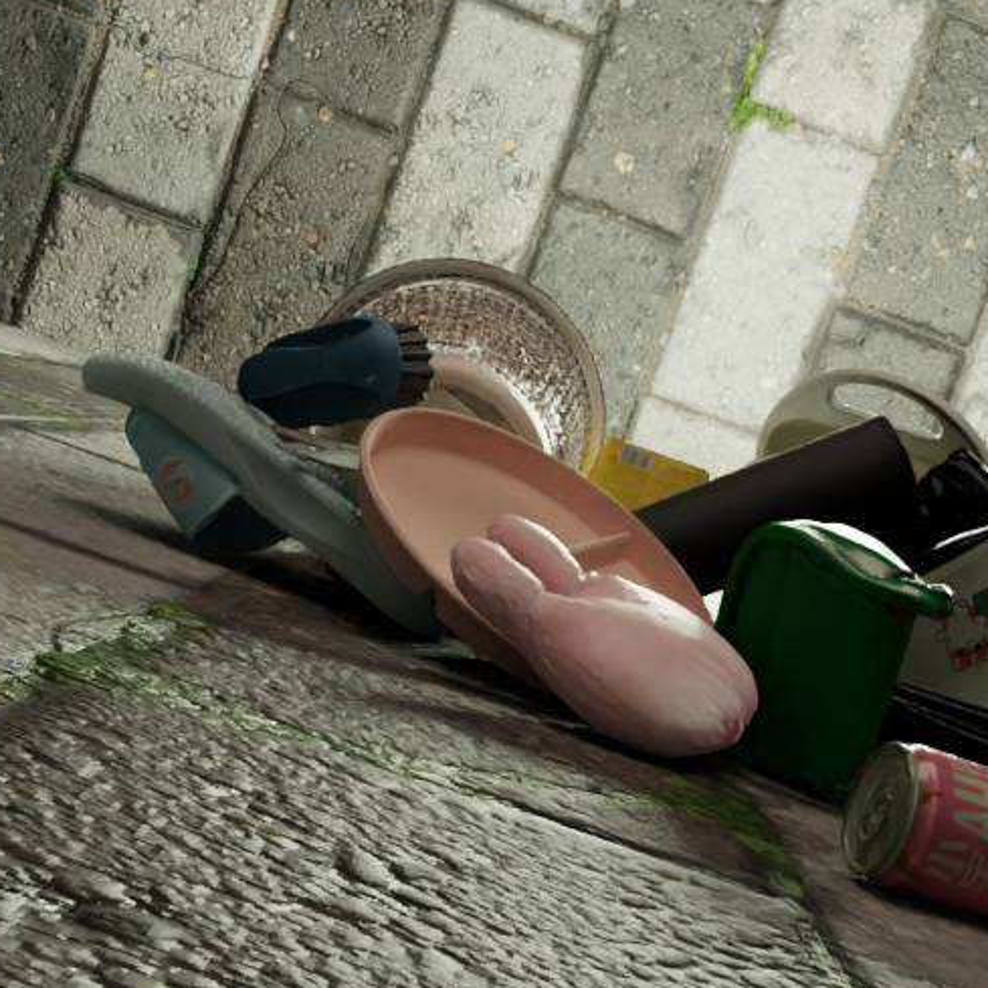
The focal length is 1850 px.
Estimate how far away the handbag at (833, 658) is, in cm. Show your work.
Edges: (870, 535), (745, 764)
Real size across the view ≈ 13.1 cm
Size in the image = sqrt((870 - 745)^2 + (764 - 535)^2) = 261 px
Depth = focal length * real size / size in the image = 1850 * 13.1 / 261 = 92.9 cm
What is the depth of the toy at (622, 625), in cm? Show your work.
Edges: (450, 571), (755, 713)
Real size across the view ≈ 15.9 cm
Size in the image = sqrt((755 - 450)^2 + (713 - 571)^2) = 336 px
Depth = focal length * real size / size in the image = 1850 * 15.9 / 336 = 87.5 cm
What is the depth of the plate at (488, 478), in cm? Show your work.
Edges: (411, 408), (705, 628)
Real size across the view ≈ 19.6 cm
Size in the image = sqrt((705 - 411)^2 + (628 - 408)^2) = 367 px
Depth = focal length * real size / size in the image = 1850 * 19.6 / 367 = 98.8 cm
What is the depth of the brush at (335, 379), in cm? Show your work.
Edges: (238, 393), (431, 352)
Real size across the view ≈ 11.1 cm
Size in the image = sqrt((431 - 238)^2 + (393 - 352)^2) = 197 px
Depth = focal length * real size / size in the image = 1850 * 11.1 / 197 = 104.2 cm
